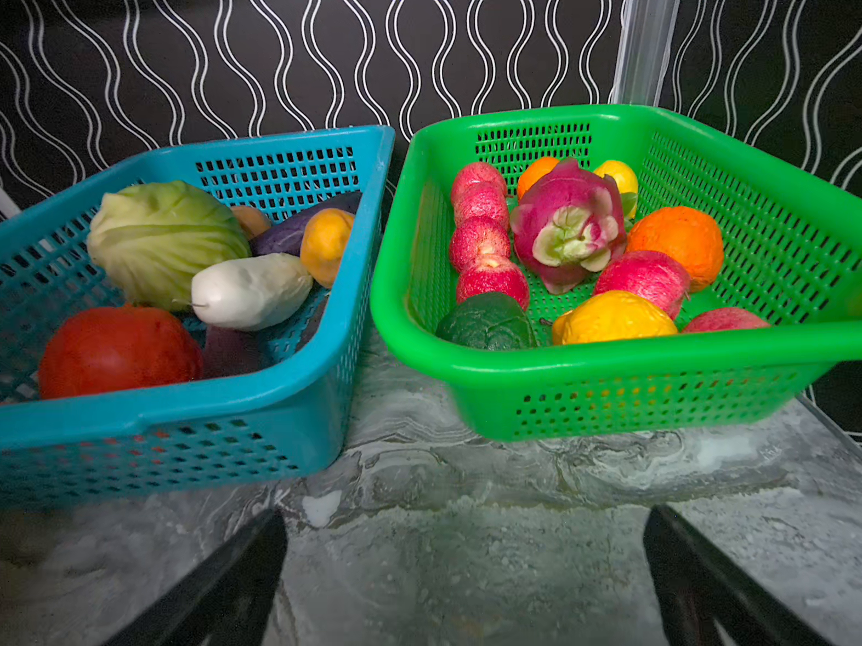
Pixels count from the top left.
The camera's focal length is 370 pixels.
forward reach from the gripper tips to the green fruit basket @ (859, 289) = 11.0 cm
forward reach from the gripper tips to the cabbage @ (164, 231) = 20.4 cm
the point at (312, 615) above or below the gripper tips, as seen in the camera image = Below
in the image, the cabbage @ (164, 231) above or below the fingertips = Above
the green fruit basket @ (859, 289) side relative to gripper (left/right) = Right
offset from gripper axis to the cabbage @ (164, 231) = 21.4 cm left, then 2.1 cm up
